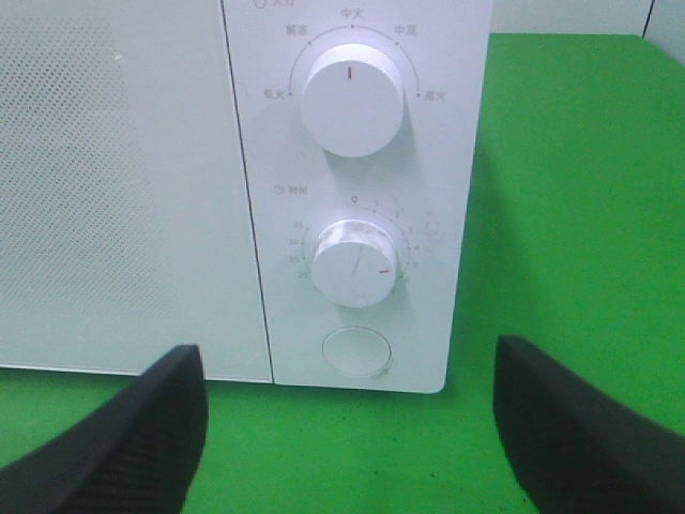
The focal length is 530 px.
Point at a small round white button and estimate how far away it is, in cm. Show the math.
Location: (358, 351)
Edges: (322, 349), (390, 354)
Span in the image = sqrt((390 - 322)^2 + (354 - 349)^2) = 68 px
Actual span ≈ 3.5 cm
Distance = focal length * actual span / span in the image = 530 * 3.5 / 68 = 27.3 cm
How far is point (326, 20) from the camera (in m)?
0.186
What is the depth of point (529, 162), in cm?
56.2
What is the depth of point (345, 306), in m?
0.256
